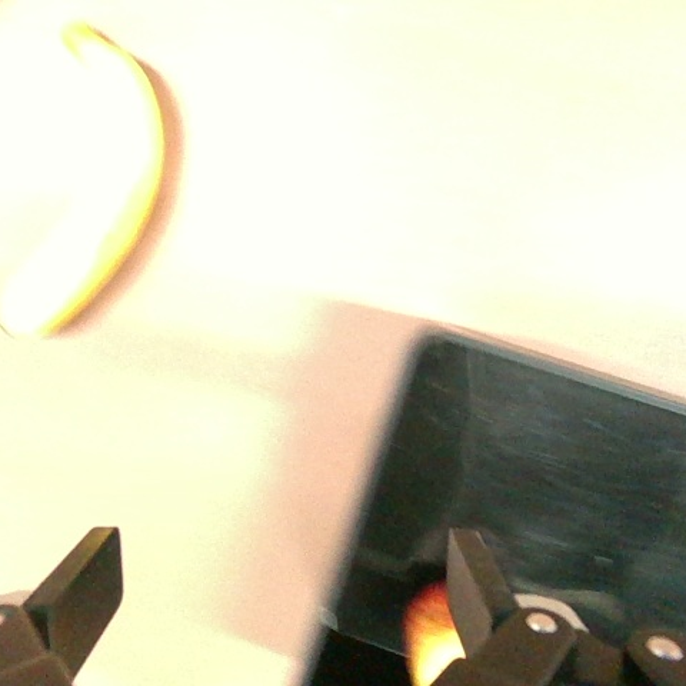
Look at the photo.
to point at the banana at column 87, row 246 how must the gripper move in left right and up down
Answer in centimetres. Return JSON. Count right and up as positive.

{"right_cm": -13.2, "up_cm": 10.9}

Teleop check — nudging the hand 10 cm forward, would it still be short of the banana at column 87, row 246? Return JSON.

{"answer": true}

